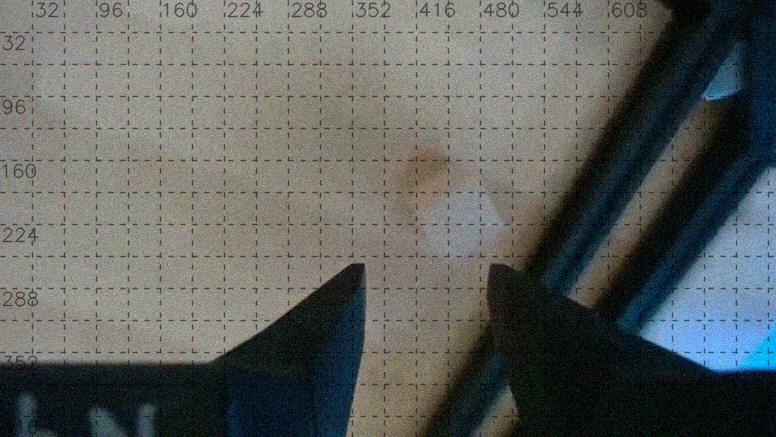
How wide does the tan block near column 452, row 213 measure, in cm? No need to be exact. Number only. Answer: 3
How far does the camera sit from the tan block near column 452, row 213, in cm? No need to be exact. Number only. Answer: 17
